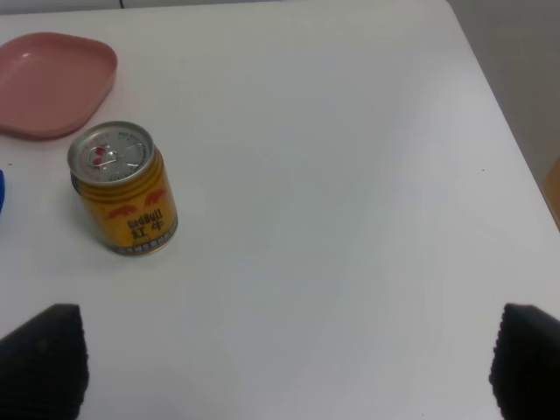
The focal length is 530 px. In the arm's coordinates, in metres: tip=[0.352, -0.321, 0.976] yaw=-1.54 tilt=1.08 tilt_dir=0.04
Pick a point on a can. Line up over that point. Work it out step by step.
Can: at (125, 187)
Spot straight below the gripper: below the image
Offset right in the image ≈ -0.113 m
Offset up in the image ≈ 0.198 m
Image right, in the arm's axes = (cos(yaw), sin(yaw)) = (cos(-1.54), sin(-1.54)) = (0.031, -1.000)
Image up, in the arm's axes = (-sin(yaw), cos(yaw)) = (1.000, 0.031)
Move = offset right × image right + offset up × image up = -0.113 × (0.031, -1.000) + 0.198 × (1.000, 0.031) = (0.194, 0.119) m
New position = tip + move = (0.352, -0.321) + (0.194, 0.119) = (0.546, -0.202) m
Length of the move = √(0.194² + 0.119²) = 0.228 m
Already lined up (within 0.02 m)? 0.228 ≥ 0.02, so no
